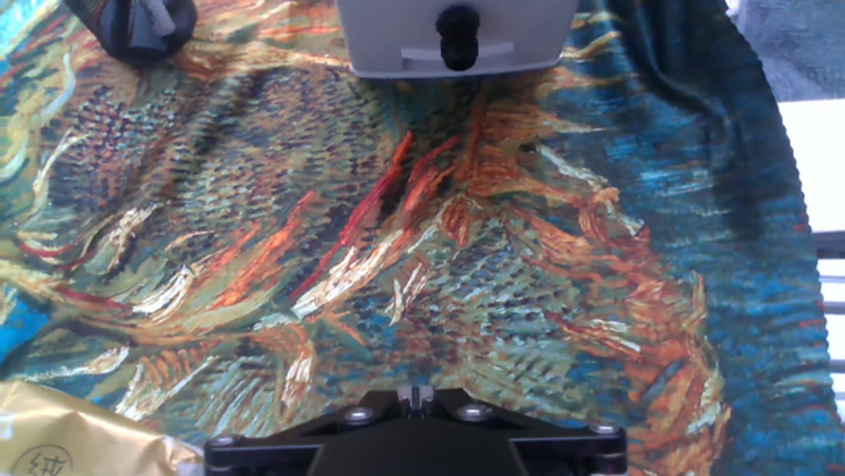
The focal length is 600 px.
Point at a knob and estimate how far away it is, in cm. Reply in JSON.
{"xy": [458, 27], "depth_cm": 39.7}
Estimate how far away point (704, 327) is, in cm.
41.3
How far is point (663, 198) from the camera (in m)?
0.442
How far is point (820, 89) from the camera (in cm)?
46.0
